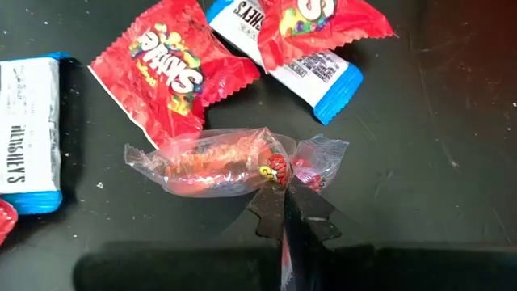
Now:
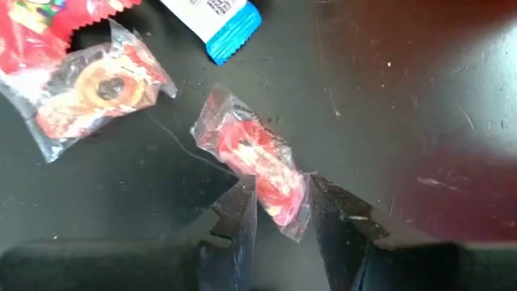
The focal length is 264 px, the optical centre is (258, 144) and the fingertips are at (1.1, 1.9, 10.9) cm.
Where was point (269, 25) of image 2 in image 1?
[370, 80]
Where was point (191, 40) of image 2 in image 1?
[296, 102]
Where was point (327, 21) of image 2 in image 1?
[432, 68]
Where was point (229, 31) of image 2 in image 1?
[334, 94]
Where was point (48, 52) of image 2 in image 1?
[190, 128]
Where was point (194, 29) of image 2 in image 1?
[303, 97]
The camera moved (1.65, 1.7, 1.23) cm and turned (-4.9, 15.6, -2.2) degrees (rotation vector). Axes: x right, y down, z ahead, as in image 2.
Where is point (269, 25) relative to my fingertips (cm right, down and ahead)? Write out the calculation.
Same point in image 1: (370, 80)
Lens distortion: small
Without the rotation = (370, 80) rotated by (4.9, -15.6, 2.2) degrees = (296, 64)
Parallax in y = 64 - 25 = 39 px
Pixels from centre = 64 - 144 = -80 px
Depth = (focal length * move down - pixels from centre * move ahead) / parallax = (264 * 1.7 - (-80) * 1.23) / 39 = (448.8 - (-98.4)) / 39 = 547.2 / 39 = 14.0 cm
Right of the camera = (x - centre x) * depth / focal length = (269 - 258) * 14.0 / 264 = 0.6 cm
Down from the camera = (y - centre y) * depth / focal length = (25 - 144) * 14.0 / 264 = -6.3 cm
From the fingertips = (right, down, depth) - fingertips = (0.6, -6.3, 14.0) - (1.1, 1.9, 10.9) = (-0.5, -8.2, 3.1) cm
Would the fingertips close on that exact spot? no
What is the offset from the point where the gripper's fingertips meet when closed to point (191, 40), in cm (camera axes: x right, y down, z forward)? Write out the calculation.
Same point in image 1: (296, 102)
Lens distortion: small
Without the rotation = (296, 102) rotated by (4.9, -15.6, 2.2) degrees = (226, 79)
Parallax in y = 79 - 40 = 39 px
Pixels from centre = 79 - 144 = -65 px
Depth = (focal length * move down - pixels from centre * move ahead) / parallax = (264 * 1.7 - (-65) * 1.23) / 39 = (448.8 - (-79.95)) / 39 = 528.75 / 39 = 13.6 cm
Right of the camera = (x - centre x) * depth / focal length = (191 - 258) * 13.6 / 264 = -3.5 cm
Down from the camera = (y - centre y) * depth / focal length = (40 - 144) * 13.6 / 264 = -5.4 cm
From the fingertips = (right, down, depth) - fingertips = (-3.5, -5.4, 13.6) - (1.1, 1.9, 10.9) = (-4.6, -7.3, 2.7) cm
Would the fingertips close on that exact spot? no
